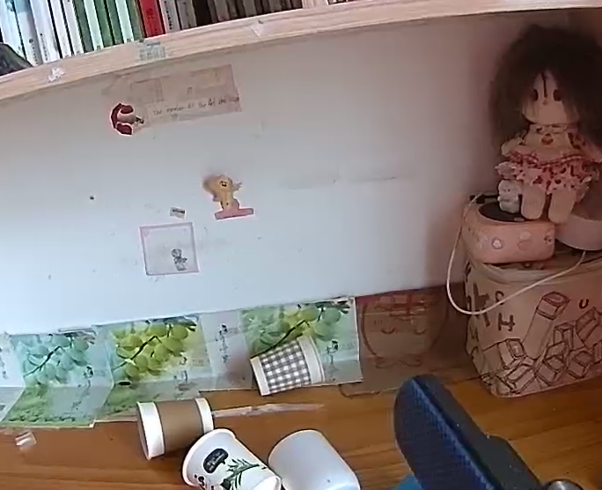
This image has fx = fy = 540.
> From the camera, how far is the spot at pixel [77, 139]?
The camera is separated from the spot at pixel [77, 139] by 25.7 inches.
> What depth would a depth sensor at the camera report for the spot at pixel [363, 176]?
From where the picture was taken, the spot at pixel [363, 176] is about 27.0 inches away.
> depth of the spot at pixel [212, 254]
The distance between the lens and the spot at pixel [212, 254] is 28.0 inches.
